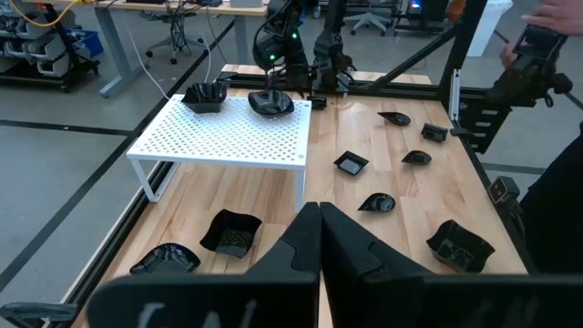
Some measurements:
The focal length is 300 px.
Question: Is the glossy black polygonal mini plate @ column 228, row 240 more than 0.038 meters wide? Return a boolean.
Answer: true

Question: Looking at the frame, which way is the black square-ish plate @ column 351, row 163 from the glossy black polygonal mini plate @ column 228, row 240, up or down?
Answer: up

Question: Which is it in the photo: is the glossy black polygonal mini plate @ column 228, row 240 to the left or to the right of the black square-ish plate @ column 351, row 163?
Answer: left

